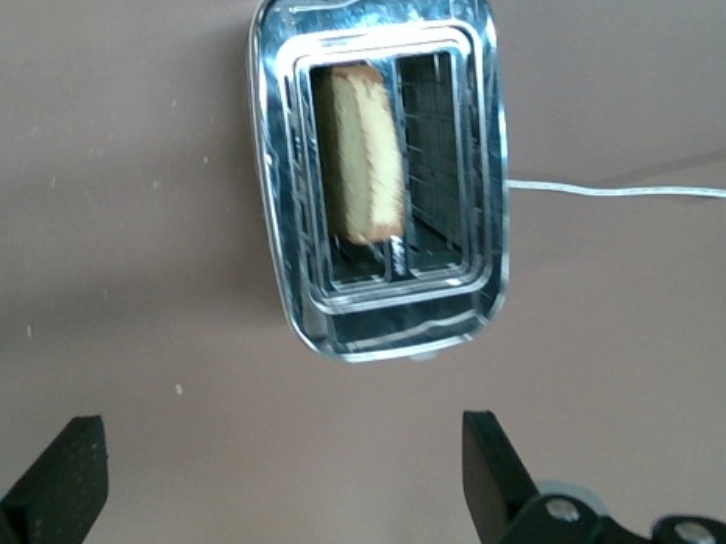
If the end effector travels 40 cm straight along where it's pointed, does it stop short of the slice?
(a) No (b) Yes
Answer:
(a)
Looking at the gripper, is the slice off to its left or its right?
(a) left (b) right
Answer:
(b)
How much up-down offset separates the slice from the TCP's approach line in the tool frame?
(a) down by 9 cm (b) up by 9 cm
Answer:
(b)
